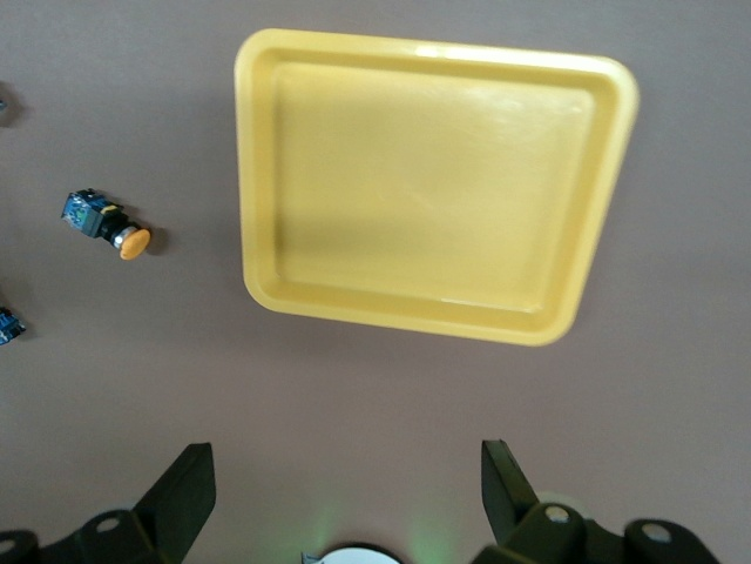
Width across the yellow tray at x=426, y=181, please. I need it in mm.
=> Approximately 332 millimeters.
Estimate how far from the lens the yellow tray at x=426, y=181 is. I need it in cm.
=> Estimated at 43.2 centimeters.
